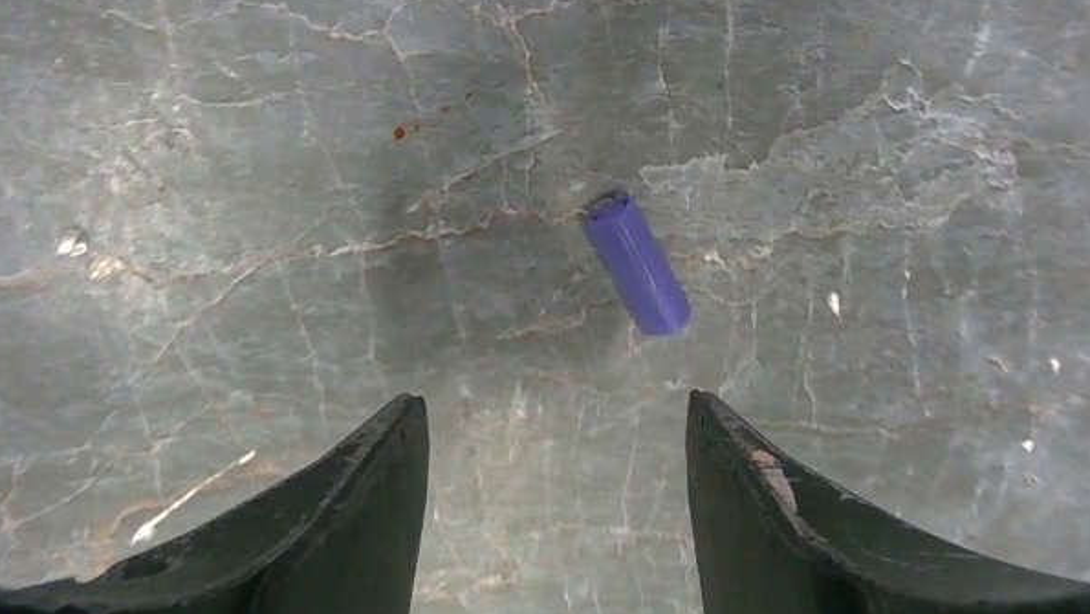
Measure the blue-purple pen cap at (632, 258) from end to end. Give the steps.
Physical size ≈ 3.5 cm
Edges: (600, 196), (671, 333)
Apparent size = √((671 − 600)² + (333 − 196)²) = 154 px
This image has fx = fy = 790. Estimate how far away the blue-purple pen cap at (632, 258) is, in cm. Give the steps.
Distance from the camera = focal length × physical size / apparent size = 790 × 3.5 / 154 = 18.0 cm
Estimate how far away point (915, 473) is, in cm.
21.5
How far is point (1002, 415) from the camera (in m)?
0.216
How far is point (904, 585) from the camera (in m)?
0.064
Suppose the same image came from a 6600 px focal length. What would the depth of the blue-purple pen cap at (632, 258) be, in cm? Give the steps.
Distance from the camera = focal length × physical size / apparent size = 6600 × 3.5 / 154 = 150.0 cm
